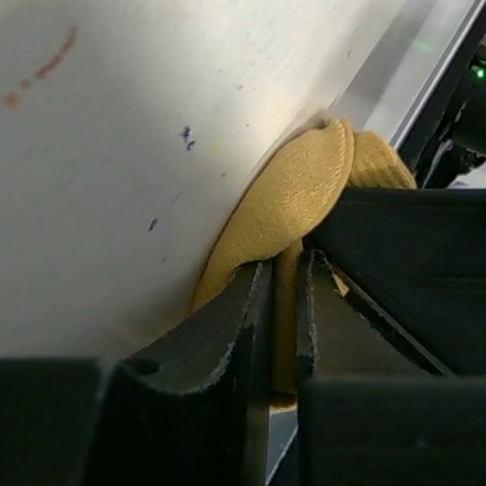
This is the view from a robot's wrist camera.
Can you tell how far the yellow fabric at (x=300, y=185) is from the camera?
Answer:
I'd estimate 13.9 centimeters.
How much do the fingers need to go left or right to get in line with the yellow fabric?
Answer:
From here, 0.3 centimeters right.
